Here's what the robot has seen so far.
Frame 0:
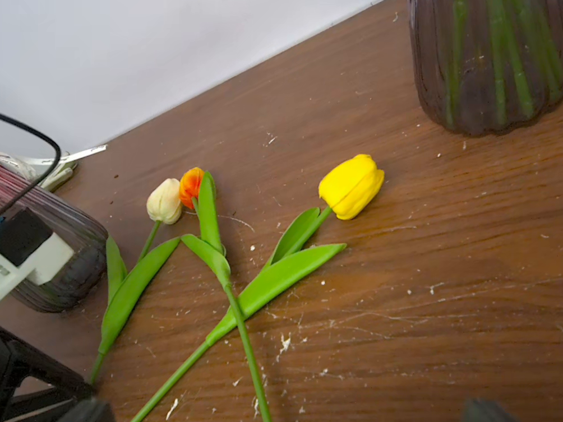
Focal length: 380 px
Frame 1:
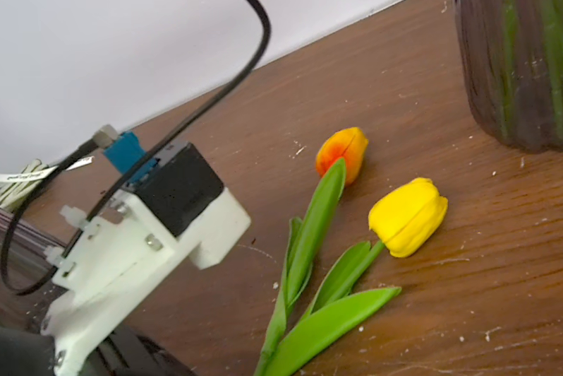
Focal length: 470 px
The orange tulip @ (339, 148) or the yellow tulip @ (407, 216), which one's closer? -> yellow tulip
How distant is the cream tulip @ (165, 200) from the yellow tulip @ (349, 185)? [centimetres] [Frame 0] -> 20.5
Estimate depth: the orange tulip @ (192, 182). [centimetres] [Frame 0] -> 37.9
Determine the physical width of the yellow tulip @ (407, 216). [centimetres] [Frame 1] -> 4.4
